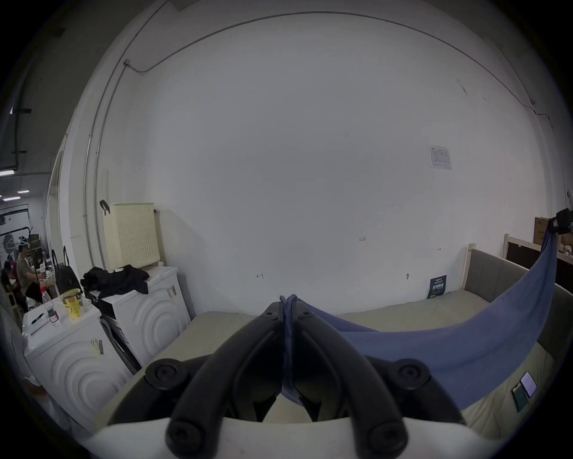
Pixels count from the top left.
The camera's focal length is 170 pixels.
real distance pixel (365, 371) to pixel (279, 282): 102.9 cm
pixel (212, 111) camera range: 94.4 cm
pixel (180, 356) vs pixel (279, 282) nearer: Pixel (180, 356)
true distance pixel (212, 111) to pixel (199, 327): 144.8 cm
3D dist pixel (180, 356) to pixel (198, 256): 68.8 cm
